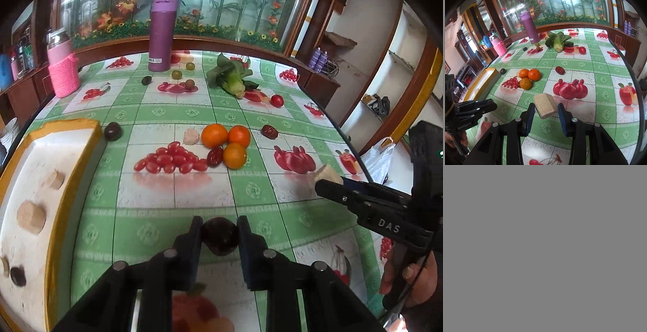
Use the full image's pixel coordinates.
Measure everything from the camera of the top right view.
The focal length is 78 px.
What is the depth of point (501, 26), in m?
1.081
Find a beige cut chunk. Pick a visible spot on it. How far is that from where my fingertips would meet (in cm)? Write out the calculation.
Where the fingertips would meet: pixel (546, 106), depth ≈ 12.9 cm
Beige cut chunk: pixel (545, 105), depth ≈ 10.3 cm
Forward = object depth − fingertip depth = 10.3 − 12.9 = -2.6 cm
Right of the fingertips ≈ -0.1 cm
Down from the fingertips ≈ -0.8 cm
Total distance = √(forward² + right² + down²) = √((-2.6)² + (-0.1)² + (-0.8)²) = 2.7 cm
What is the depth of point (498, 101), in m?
0.221
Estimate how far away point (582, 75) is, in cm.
20.0
